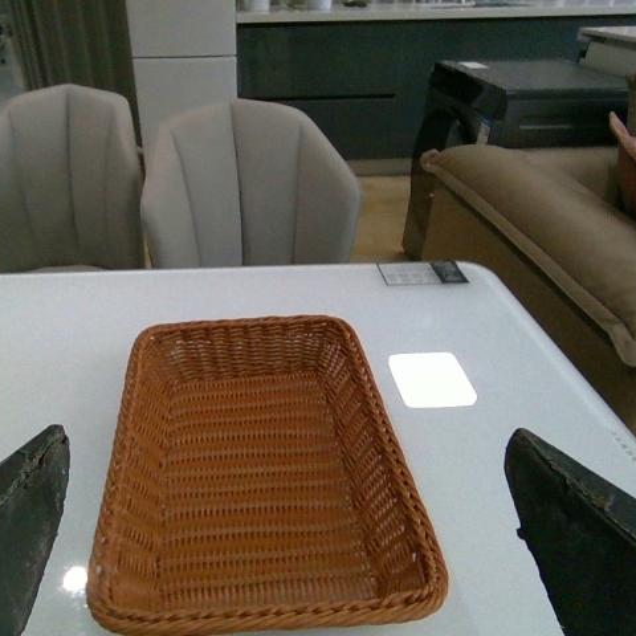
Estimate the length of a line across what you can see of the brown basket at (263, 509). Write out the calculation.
Real span: about 24.1 cm
Opposite edges: (106, 483), (406, 466)
Span in the image = sqrt((406 - 106)^2 + (483 - 466)^2) = 300 px
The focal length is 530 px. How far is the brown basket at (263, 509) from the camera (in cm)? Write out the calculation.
Depth = focal length * real span / span in the image = 530 * 24.1 / 300 = 42.6 cm
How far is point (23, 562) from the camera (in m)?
0.082
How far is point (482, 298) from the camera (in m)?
0.787
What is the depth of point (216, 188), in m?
1.112
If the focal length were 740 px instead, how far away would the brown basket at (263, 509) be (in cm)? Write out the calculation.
Depth = focal length * real span / span in the image = 740 * 24.1 / 300 = 59.4 cm
